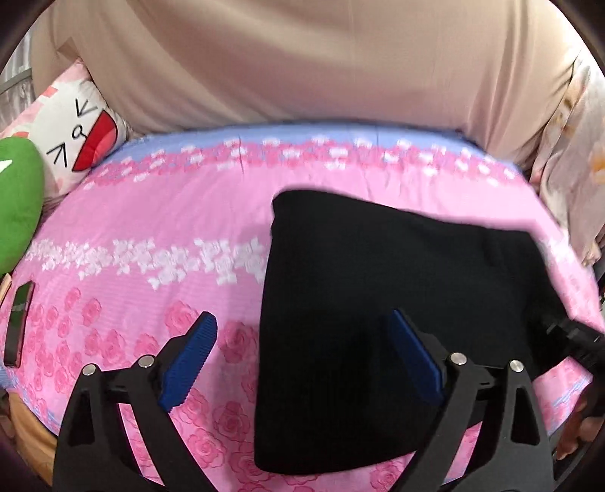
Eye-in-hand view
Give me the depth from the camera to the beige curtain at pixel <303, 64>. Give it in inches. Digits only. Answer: 12.5
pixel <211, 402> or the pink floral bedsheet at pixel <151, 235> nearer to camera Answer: pixel <211, 402>
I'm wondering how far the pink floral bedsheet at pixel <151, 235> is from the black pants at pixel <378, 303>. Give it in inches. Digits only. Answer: 10.5
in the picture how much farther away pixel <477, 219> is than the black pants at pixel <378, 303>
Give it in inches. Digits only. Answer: 5.0
